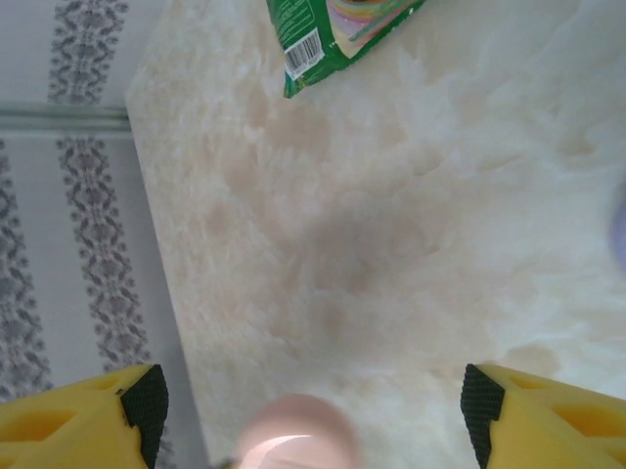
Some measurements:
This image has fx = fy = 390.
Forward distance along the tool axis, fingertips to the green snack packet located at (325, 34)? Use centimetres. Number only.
19.0
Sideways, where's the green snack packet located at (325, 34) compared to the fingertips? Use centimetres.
right 0.7
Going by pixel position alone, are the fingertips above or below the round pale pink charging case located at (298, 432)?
Above.
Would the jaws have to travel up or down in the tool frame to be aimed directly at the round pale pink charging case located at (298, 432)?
down
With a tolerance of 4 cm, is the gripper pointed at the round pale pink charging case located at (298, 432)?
No.
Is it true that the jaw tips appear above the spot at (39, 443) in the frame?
Yes.
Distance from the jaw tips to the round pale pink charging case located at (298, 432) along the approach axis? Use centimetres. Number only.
2.7
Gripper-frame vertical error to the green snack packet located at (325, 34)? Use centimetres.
up 8.3
